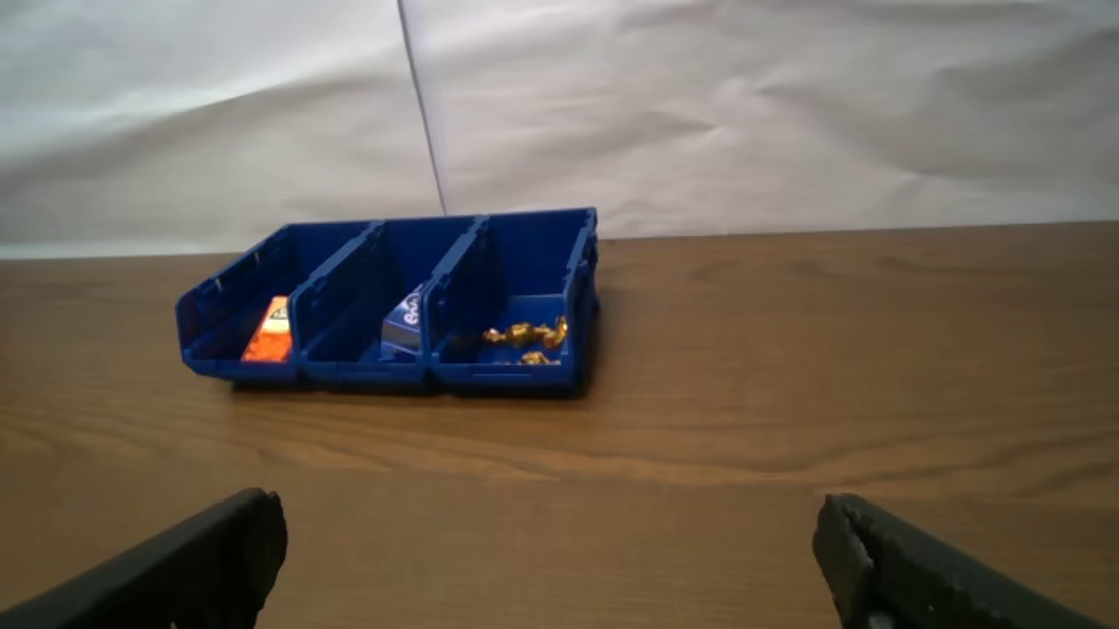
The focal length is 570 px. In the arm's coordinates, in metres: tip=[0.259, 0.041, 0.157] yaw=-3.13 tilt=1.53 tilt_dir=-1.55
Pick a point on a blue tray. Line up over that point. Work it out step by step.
Blue tray: pixel (499, 269)
Where the gripper would land: below the image
Error right in the image ≈ -0.074 m
Error up in the image ≈ 0.376 m
Image right, in the arm's axes = (cos(yaw), sin(yaw)) = (cos(-3.13), sin(-3.13)) = (-1.000, -0.012)
Image up, in the arm's axes = (-sin(yaw), cos(yaw)) = (0.012, -1.000)
Move = error right × image right + error up × image up = -0.074 × (-1.000, -0.012) + 0.376 × (0.012, -1.000) = (0.079, -0.375) m
New position = tip + move = (0.259, 0.041) + (0.079, -0.375) = (0.338, -0.334) m
Distance to move = √(0.079² + (-0.375)²) = 0.383 m
Already lined up (within 0.02 m)? 0.383 ≥ 0.02, so no
